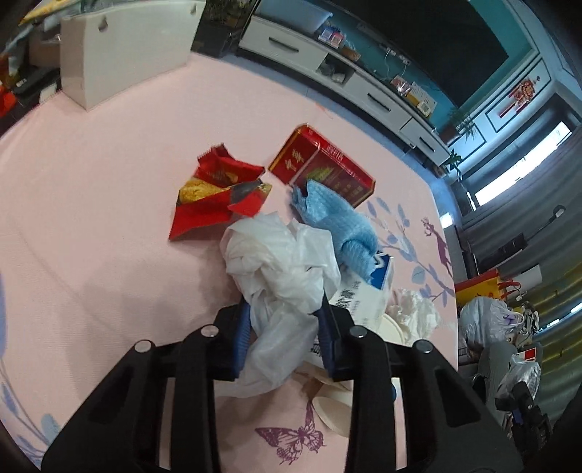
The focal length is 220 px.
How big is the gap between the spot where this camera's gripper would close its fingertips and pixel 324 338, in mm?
51

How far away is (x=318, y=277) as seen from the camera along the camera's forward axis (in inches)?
4.24

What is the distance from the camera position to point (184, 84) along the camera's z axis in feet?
0.76

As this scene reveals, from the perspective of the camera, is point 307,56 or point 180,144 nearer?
point 180,144

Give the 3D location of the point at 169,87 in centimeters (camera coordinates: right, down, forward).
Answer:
(-14.7, -19.2, 21.8)

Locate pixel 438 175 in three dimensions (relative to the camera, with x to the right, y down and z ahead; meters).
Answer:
(1.715, -0.646, 1.954)

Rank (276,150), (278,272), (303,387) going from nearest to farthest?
1. (278,272)
2. (303,387)
3. (276,150)

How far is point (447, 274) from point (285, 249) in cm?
36.2

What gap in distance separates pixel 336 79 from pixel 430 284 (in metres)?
1.69

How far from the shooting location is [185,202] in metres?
0.14

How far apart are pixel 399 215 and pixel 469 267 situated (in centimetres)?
181.0

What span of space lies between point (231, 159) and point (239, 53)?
1749 millimetres

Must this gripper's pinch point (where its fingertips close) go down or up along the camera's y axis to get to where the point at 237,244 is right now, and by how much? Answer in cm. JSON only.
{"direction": "up", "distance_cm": 3.0}

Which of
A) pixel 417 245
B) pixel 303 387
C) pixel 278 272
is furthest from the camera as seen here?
pixel 417 245

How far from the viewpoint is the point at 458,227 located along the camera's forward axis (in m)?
1.70

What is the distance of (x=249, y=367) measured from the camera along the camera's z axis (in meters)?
0.09

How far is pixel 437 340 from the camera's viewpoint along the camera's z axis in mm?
231

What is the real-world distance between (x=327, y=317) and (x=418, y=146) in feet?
7.15

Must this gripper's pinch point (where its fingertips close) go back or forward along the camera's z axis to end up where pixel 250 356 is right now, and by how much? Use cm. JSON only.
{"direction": "back", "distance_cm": 3.9}

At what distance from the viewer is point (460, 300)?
1.04 metres

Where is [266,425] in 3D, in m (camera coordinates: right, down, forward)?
(-0.011, 0.135, 0.114)

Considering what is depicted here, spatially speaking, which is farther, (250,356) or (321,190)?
(321,190)

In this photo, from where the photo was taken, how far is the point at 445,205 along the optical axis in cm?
175.4

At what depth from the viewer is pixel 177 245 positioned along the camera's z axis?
14.9cm

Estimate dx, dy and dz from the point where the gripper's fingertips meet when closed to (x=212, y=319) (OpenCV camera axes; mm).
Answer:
(-47, 22, 6)

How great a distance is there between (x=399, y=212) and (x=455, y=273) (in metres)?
1.49

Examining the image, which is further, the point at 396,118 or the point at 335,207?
the point at 396,118
